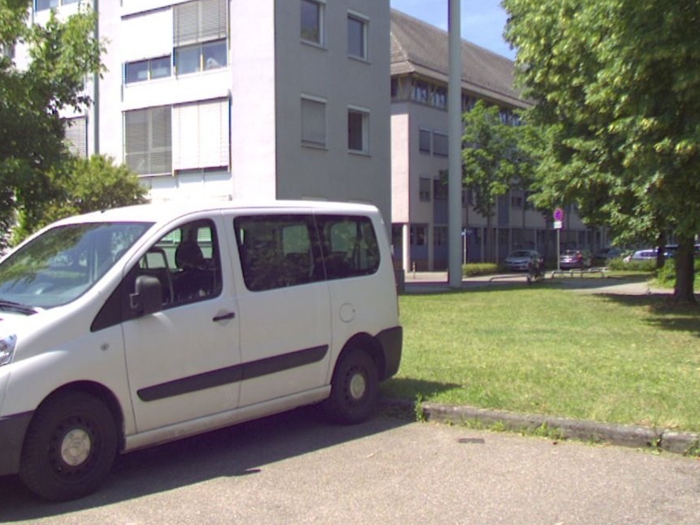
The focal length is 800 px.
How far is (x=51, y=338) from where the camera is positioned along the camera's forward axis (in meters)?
4.55

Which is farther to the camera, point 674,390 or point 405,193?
point 405,193

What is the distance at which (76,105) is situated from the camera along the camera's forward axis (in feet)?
42.3

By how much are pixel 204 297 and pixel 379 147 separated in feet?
75.4

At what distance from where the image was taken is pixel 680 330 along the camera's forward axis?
47.7ft

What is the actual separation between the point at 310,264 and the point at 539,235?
6517 cm

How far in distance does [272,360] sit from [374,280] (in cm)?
162

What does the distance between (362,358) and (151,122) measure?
65.2ft

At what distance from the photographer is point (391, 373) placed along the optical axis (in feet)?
24.4

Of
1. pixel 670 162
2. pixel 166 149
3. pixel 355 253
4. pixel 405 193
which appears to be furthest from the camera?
pixel 405 193

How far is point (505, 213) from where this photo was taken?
64.4 meters

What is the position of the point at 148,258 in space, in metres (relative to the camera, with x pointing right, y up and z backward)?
(-1.38, 0.03, -5.35)

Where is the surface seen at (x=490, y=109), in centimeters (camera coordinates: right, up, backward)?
(864, 937, -5231)

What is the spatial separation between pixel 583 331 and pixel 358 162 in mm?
13884

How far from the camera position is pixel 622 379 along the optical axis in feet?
29.3

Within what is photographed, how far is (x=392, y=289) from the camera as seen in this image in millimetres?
7581

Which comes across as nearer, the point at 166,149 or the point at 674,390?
the point at 674,390

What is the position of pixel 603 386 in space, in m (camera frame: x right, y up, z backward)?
(2.40, -1.16, -8.29)

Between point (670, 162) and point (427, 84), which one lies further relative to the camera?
point (427, 84)

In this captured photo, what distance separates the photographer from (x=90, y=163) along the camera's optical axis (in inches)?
884

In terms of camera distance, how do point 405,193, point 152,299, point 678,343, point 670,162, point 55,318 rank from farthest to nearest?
1. point 405,193
2. point 678,343
3. point 670,162
4. point 152,299
5. point 55,318

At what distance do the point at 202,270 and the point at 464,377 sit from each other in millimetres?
3935

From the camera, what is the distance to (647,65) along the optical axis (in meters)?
11.0
